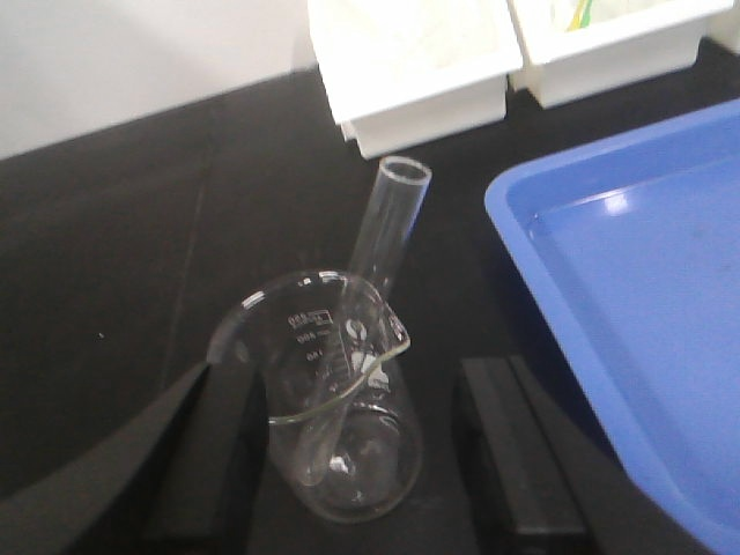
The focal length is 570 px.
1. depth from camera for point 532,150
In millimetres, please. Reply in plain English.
About 440 mm.
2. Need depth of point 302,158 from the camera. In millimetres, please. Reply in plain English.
It's about 534 mm away.
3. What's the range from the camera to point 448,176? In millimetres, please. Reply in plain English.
About 446 mm.
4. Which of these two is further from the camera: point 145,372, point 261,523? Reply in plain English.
Point 145,372 is more distant.
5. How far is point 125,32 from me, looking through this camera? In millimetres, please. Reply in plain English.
Somewhere near 670 mm.
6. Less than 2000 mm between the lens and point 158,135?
yes
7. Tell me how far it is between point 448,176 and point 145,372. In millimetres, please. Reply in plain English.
About 264 mm, straight-line.
